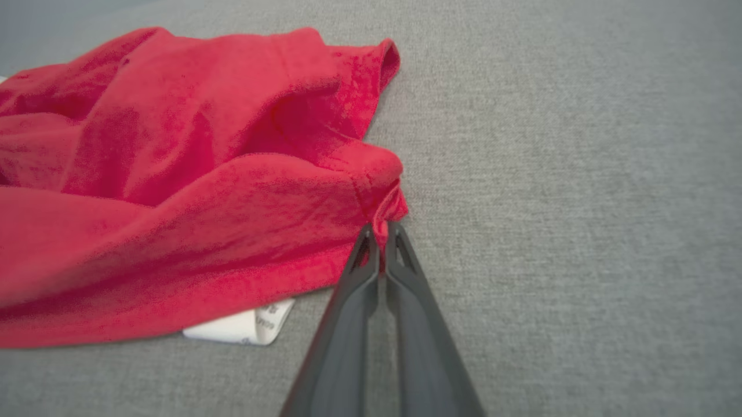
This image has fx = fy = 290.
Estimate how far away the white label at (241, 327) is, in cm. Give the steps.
Physical size ≈ 1.0 cm
Opposite edges: (237, 313), (246, 343)
Apparent size = √((246 − 237)² + (343 − 313)²) = 31 px
Depth = focal length × physical size / apparent size = 290 × 1.0 / 31 = 9.4 cm
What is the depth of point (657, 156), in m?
0.11
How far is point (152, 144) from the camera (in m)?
0.10
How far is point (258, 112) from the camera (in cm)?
9.2
